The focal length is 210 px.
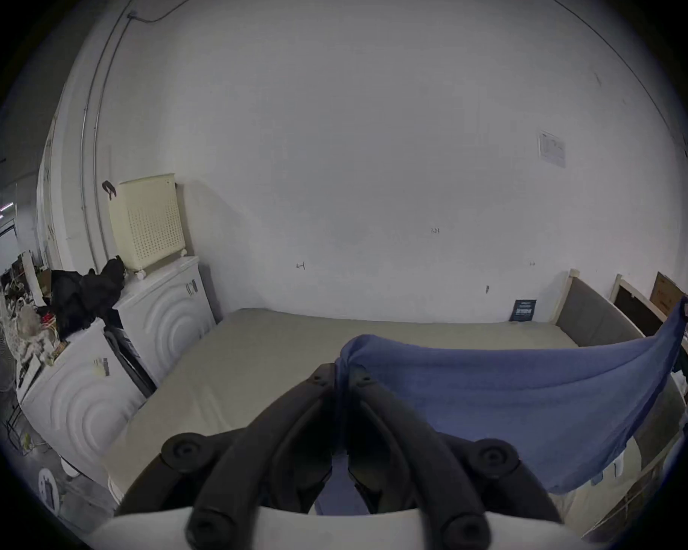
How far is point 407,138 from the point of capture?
2.495 ft

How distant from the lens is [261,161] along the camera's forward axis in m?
0.876

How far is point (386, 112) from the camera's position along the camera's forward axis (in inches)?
28.47

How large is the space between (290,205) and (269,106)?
1.676 feet

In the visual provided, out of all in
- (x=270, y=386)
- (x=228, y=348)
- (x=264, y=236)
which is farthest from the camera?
(x=264, y=236)

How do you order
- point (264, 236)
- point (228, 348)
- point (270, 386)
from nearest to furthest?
1. point (270, 386)
2. point (228, 348)
3. point (264, 236)

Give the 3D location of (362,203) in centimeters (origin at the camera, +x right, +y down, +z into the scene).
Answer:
(8.2, -31.3, 90.3)

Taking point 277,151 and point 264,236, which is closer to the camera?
point 277,151

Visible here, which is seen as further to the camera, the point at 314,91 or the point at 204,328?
the point at 204,328

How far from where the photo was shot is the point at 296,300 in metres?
1.150

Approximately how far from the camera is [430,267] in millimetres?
971

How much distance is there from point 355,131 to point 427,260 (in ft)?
2.195

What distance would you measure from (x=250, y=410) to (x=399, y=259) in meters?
0.878

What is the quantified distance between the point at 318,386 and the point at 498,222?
1097 mm

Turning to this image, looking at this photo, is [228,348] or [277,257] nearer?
[228,348]

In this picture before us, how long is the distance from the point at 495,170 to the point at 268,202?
1.087m

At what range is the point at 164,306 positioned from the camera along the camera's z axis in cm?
78.0

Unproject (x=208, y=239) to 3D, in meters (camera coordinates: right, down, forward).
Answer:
(-0.797, -0.210, 1.087)

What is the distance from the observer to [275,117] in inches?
30.74

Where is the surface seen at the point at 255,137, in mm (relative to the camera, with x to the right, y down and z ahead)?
(-420, -658, 830)

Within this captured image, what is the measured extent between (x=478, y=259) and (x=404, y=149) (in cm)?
61.8

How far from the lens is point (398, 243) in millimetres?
951

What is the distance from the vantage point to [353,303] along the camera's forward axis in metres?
1.101
